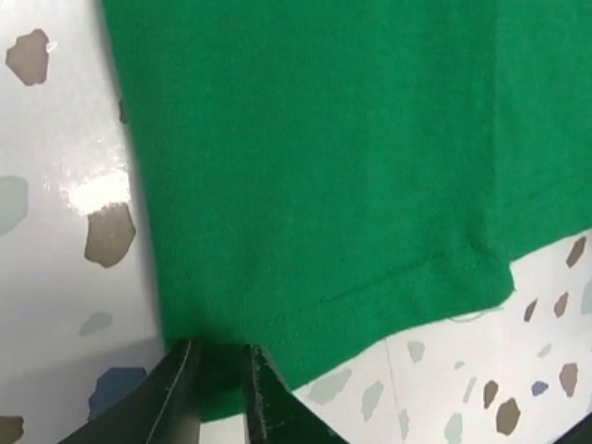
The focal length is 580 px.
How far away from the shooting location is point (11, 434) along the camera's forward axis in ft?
0.429

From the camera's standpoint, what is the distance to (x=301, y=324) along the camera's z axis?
0.164 metres

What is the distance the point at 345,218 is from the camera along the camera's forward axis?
16.5 centimetres

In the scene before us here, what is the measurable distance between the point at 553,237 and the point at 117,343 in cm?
16.8

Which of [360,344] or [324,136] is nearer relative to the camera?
[324,136]

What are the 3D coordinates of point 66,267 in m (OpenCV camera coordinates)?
(-0.053, 0.010, 0.131)

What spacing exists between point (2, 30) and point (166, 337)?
8.0 cm

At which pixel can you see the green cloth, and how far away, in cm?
[363,91], 16.0 cm

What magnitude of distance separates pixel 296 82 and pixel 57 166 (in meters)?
0.061

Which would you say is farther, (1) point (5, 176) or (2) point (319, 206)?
(2) point (319, 206)

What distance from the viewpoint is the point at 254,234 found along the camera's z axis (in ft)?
0.493

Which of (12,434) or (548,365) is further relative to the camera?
(548,365)

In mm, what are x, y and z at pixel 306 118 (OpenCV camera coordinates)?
(2, -26, 152)

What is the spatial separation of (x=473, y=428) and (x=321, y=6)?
0.175m

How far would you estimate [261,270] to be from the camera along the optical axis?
15.4 centimetres

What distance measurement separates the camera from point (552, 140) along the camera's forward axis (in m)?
0.211

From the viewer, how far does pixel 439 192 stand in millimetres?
184

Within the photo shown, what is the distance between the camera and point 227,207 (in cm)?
14.5
